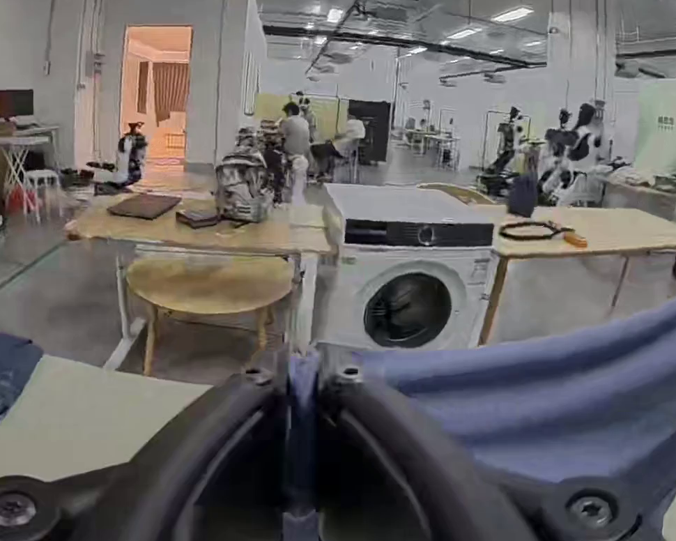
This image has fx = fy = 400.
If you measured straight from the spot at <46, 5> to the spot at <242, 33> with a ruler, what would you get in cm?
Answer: 316 cm
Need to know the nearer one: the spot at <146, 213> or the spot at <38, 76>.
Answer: The spot at <146, 213>
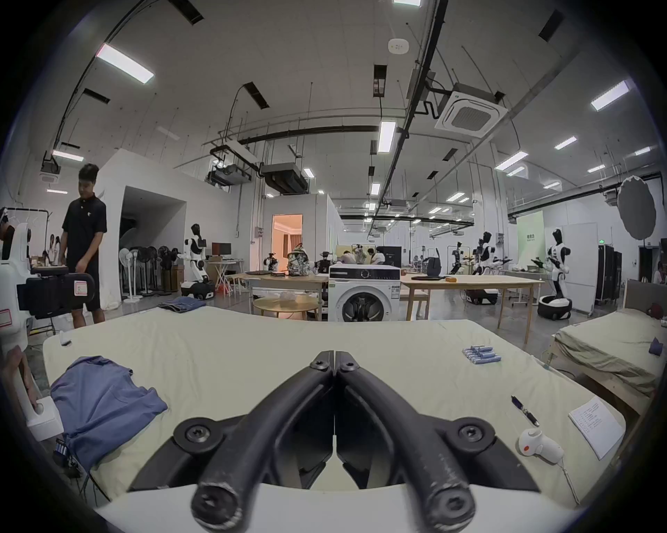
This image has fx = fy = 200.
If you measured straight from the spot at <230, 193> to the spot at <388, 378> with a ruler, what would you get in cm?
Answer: 737 cm
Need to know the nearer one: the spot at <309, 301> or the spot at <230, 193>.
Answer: The spot at <309, 301>
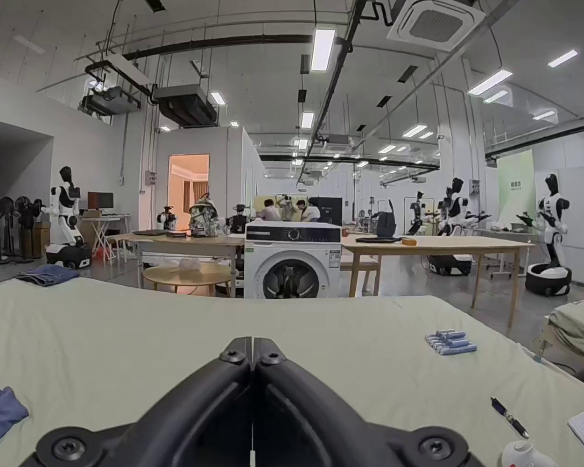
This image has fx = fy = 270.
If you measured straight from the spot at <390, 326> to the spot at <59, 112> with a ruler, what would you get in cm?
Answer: 628 cm
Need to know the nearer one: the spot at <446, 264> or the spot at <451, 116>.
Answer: The spot at <446, 264>
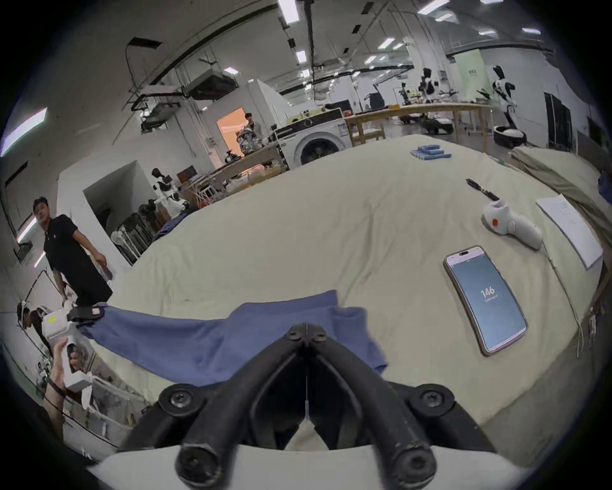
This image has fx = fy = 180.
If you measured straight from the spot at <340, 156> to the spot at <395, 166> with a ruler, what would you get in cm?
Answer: 41 cm
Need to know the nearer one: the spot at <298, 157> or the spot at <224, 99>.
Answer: The spot at <298, 157>
